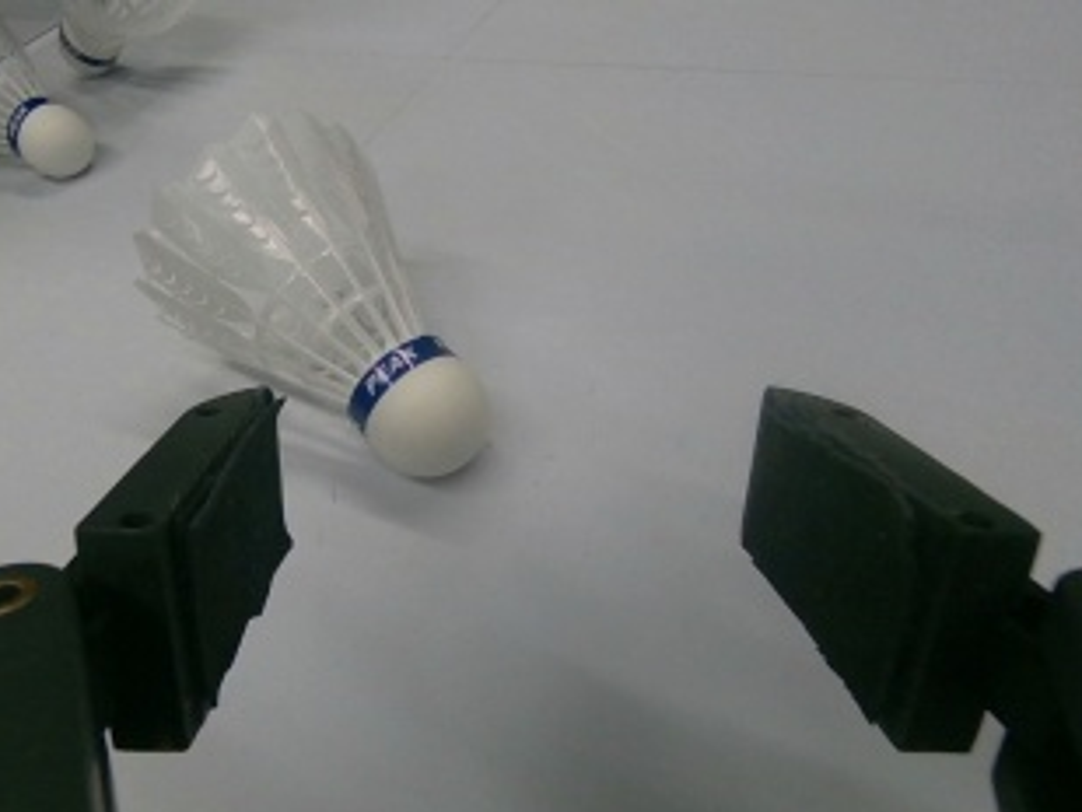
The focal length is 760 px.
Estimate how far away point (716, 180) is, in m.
0.22
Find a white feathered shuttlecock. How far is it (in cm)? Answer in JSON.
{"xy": [271, 278], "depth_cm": 15.7}
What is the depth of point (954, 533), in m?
0.07
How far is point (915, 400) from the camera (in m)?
0.16
